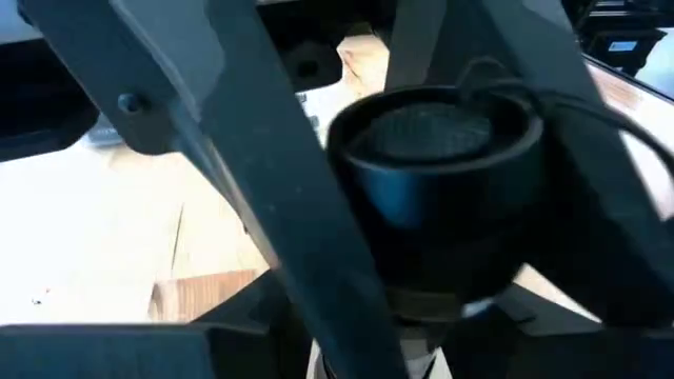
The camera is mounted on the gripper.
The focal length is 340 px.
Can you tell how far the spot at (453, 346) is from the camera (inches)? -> It's about 3.2 inches away.
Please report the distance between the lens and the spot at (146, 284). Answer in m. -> About 0.152 metres.
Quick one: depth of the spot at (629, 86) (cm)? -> Looks like 33.9 centimetres.
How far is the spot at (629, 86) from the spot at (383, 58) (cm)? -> Looks like 24.9 centimetres.
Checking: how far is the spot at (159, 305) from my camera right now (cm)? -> I'd say 14.5 centimetres.
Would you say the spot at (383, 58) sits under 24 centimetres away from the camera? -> no
